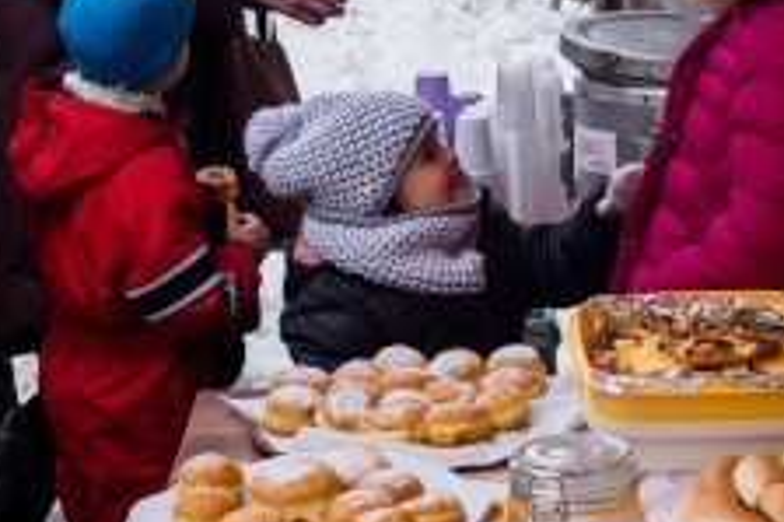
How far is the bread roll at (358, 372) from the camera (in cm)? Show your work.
Edges: (331, 374), (380, 379)
Real span ~ 6.7 cm
Apparent span = sqrt((380 - 331)**2 + (379 - 374)**2) = 49 px
Focal length ~ 2240 px
Depth = focal length * real span / apparent span = 2240 * 6.7 / 49 = 306.3 cm
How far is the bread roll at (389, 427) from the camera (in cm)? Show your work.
Edges: (357, 426), (422, 426)
Real span ~ 8.3 cm
Apparent span = 422 - 357 = 65 px
Depth = focal length * real span / apparent span = 2240 * 8.3 / 65 = 286.0 cm
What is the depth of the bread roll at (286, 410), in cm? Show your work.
Edges: (261, 409), (322, 409)
Real span ~ 7.9 cm
Apparent span = 322 - 261 = 61 px
Depth = focal length * real span / apparent span = 2240 * 7.9 / 61 = 290.1 cm
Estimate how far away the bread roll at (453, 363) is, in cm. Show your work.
Edges: (430, 362), (482, 371)
Real span ~ 7.3 cm
Apparent span = sqrt((482 - 430)**2 + (371 - 362)**2) = 53 px
Depth = focal length * real span / apparent span = 2240 * 7.3 / 53 = 308.5 cm
